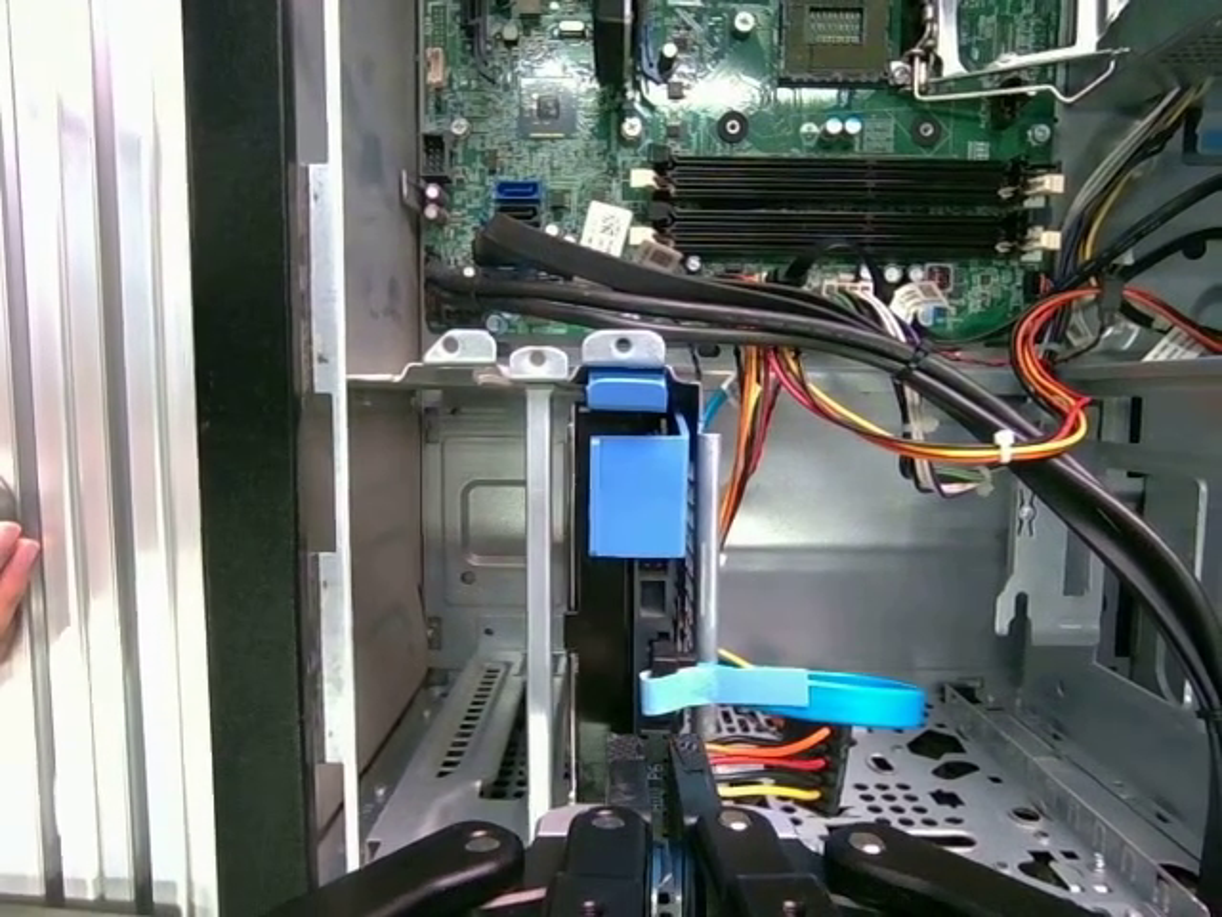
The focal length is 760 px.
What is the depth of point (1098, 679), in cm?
26.4
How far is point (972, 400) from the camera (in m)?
0.231
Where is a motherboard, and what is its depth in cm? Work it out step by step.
Position in the image: (760, 138)
Edge pixels: (425, 116), (1029, 176)
Span in pixels = sqrt((1029 - 425)**2 + (176 - 116)**2) = 607 px
Physical span ~ 23.1 cm
Distance = focal length * physical span / span in pixels = 760 * 23.1 / 607 = 28.9 cm
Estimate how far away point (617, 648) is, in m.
0.167
